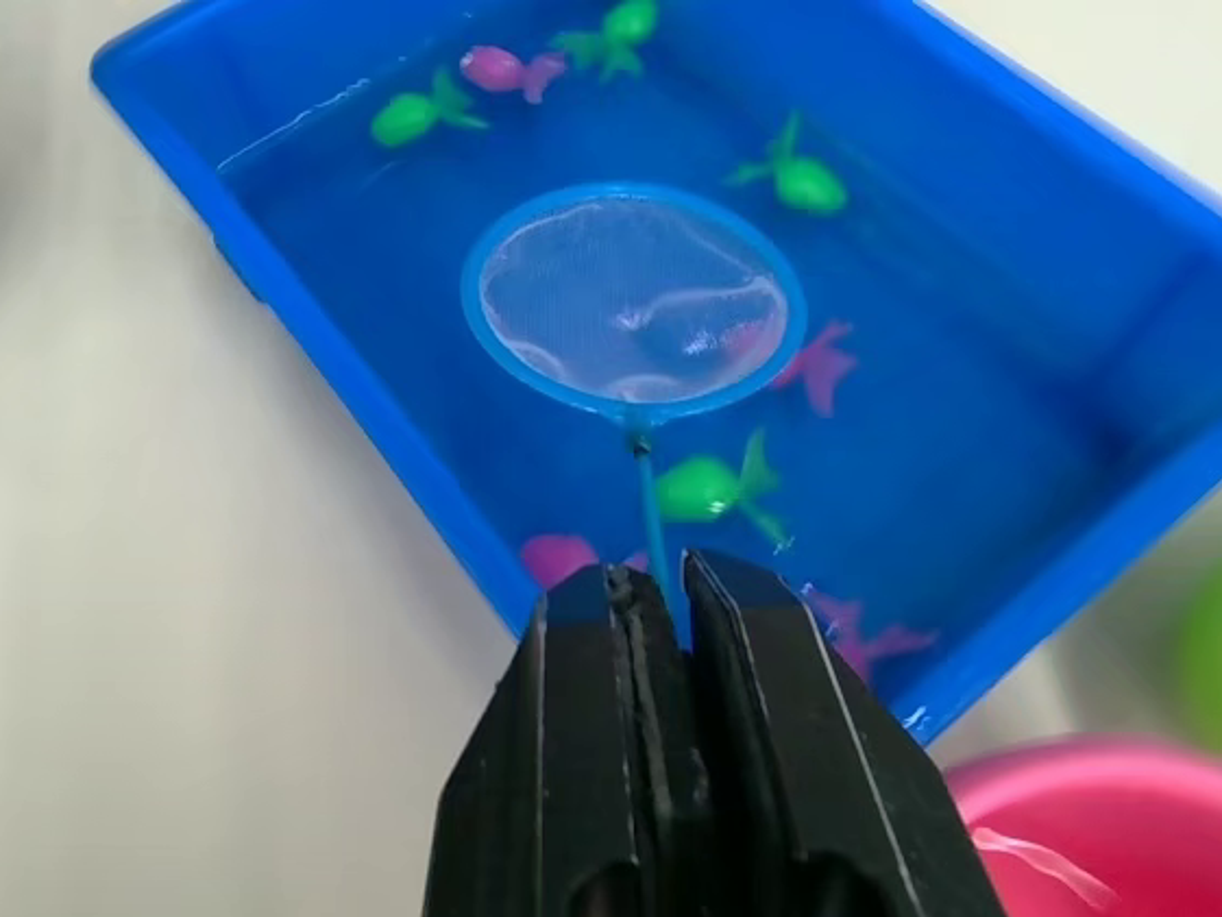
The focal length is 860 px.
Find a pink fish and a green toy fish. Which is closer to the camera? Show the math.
Pink fish: pixel (495, 70), depth ≈ 30.4 cm
Green toy fish: pixel (804, 184), depth ≈ 27.4 cm
Compare the depths: 27.4 < 30.4
Closer to the camera: green toy fish
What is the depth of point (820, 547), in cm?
22.8
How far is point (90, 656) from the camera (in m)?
0.26
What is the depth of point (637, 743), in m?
0.06
